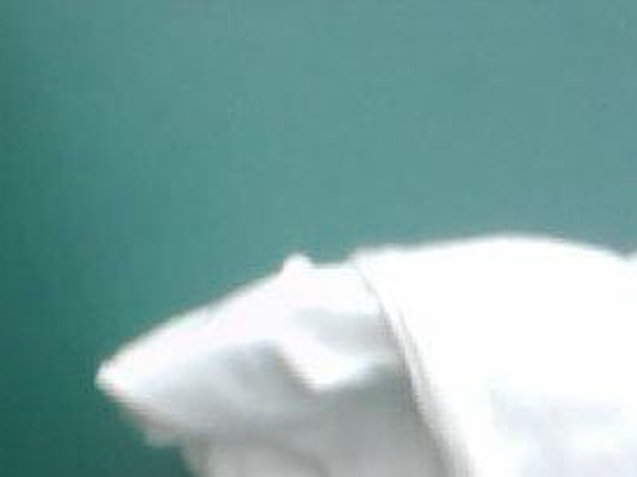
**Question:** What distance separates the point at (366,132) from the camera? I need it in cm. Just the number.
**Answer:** 34

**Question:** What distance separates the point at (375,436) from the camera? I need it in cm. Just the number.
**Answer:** 29

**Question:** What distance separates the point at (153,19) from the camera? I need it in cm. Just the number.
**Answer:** 36

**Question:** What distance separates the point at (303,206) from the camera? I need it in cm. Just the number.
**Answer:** 33

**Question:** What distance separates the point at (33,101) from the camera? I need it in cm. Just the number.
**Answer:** 35

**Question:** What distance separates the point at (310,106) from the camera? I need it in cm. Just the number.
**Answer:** 34

